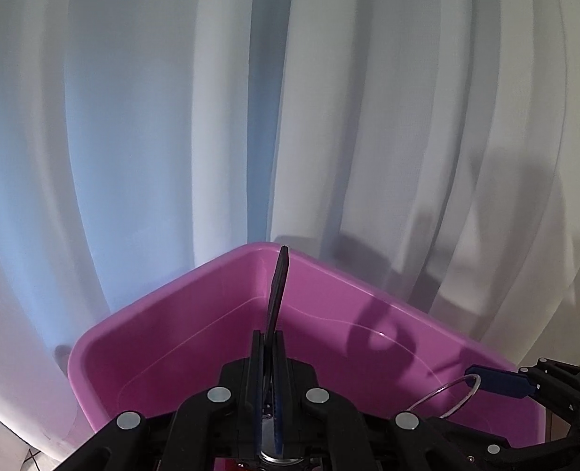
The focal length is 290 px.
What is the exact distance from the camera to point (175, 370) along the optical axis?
224 mm

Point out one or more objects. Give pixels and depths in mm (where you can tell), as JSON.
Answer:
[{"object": "bangle", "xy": [444, 396]}, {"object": "tub", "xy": [117, 356], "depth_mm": 170}, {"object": "black wristwatch", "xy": [278, 297]}]

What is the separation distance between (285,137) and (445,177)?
6.52 inches

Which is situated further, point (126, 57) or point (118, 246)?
point (118, 246)

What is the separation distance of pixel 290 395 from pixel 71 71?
0.239m

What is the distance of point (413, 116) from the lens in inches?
11.80

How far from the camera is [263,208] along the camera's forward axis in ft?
1.094

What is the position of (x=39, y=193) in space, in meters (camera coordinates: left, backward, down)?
(0.153, -0.129, -0.032)

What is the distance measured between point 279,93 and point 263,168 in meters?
0.085

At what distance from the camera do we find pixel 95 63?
0.151 m

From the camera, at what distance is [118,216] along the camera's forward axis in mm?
220

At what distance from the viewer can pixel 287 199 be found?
31.7 cm

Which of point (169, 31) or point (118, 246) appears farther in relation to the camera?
point (118, 246)

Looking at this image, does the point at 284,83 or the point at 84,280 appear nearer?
the point at 84,280

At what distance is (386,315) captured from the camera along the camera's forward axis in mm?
232

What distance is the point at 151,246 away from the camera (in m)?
0.254

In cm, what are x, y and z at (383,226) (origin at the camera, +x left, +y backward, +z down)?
(-12.5, -37.6, -1.4)
